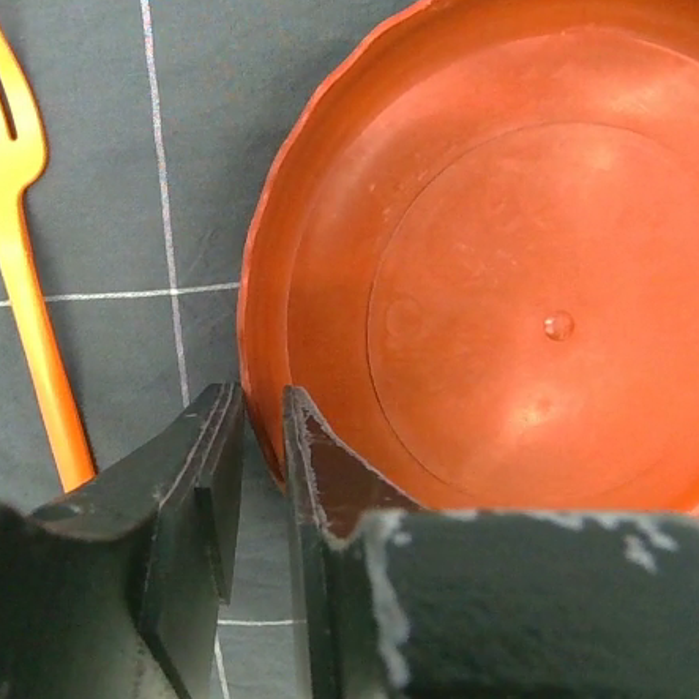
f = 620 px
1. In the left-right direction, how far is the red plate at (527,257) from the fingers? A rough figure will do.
Right 65 mm.
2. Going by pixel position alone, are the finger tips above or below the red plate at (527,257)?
Below.
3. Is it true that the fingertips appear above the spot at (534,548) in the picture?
Yes.
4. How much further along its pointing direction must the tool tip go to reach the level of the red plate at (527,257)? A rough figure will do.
28 mm.
